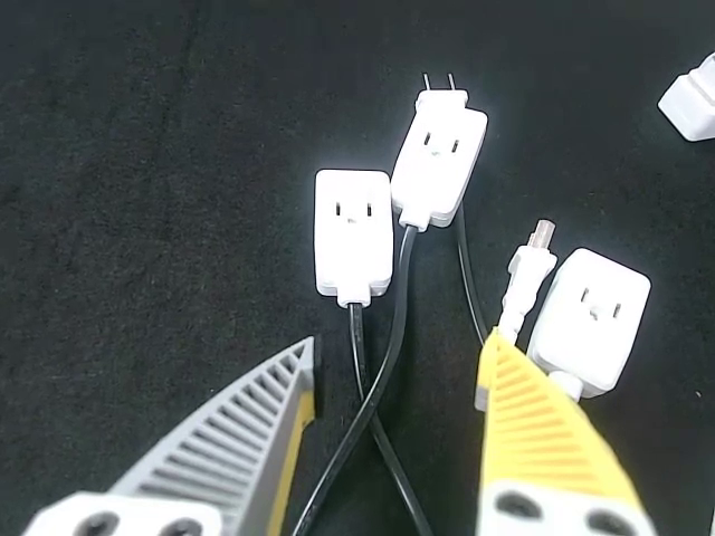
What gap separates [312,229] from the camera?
212 millimetres

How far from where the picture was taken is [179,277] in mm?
198

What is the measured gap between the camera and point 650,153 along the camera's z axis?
0.25m

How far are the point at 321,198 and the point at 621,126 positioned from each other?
16.4cm

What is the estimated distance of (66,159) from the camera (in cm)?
21.9

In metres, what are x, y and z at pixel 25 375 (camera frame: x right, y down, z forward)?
(-0.111, 0.039, 0.176)

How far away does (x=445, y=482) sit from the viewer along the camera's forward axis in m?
0.17

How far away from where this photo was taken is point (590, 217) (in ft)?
0.74

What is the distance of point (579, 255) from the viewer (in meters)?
0.19

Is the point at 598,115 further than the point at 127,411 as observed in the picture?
Yes

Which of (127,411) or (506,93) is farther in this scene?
(506,93)

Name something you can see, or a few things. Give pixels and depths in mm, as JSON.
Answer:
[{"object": "loose white plug", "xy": [528, 270], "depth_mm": 190}]

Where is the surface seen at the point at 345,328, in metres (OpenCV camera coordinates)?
(0.000, 0.025, 0.193)

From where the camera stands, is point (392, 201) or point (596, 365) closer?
point (596, 365)

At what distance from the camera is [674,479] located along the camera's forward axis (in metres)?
0.18

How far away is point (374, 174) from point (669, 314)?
0.13m

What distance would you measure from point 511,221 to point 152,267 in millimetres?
151

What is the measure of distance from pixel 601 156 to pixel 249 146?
16.6 centimetres
